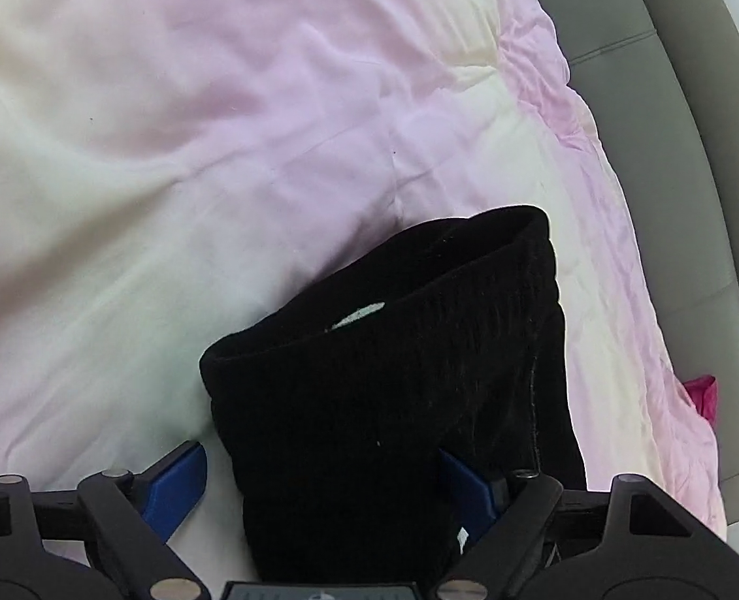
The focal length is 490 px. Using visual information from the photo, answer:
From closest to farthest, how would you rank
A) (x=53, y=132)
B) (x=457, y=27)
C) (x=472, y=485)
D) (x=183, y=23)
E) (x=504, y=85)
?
(x=472, y=485) < (x=53, y=132) < (x=183, y=23) < (x=457, y=27) < (x=504, y=85)

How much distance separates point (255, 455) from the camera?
0.445 ft

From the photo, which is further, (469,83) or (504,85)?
(504,85)

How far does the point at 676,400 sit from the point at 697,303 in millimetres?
291

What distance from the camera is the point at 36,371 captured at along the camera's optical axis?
4.49 inches

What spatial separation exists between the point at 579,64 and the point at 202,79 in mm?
1002

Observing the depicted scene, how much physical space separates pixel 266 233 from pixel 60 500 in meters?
0.144

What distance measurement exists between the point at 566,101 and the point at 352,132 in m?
0.537

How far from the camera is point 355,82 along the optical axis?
278 mm

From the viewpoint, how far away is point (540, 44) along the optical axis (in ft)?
2.005

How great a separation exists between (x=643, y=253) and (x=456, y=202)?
893mm

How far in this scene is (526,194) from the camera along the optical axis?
0.460 meters

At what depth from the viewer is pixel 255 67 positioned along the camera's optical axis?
215mm

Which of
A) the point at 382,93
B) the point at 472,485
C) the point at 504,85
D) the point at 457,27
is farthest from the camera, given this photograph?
the point at 504,85

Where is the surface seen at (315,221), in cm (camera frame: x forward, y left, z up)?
(22.5, 2.5, 3.7)

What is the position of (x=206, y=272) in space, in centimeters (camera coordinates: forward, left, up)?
(17.2, 6.0, 1.1)

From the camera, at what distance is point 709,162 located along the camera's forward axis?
2.951 feet

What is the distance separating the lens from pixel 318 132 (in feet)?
0.793

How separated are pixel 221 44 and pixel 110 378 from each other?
0.162 meters

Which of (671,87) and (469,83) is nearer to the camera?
(469,83)

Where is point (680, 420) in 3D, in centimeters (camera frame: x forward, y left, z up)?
(85.4, -67.5, -24.3)

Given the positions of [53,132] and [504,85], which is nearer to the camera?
[53,132]

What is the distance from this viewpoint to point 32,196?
0.118m
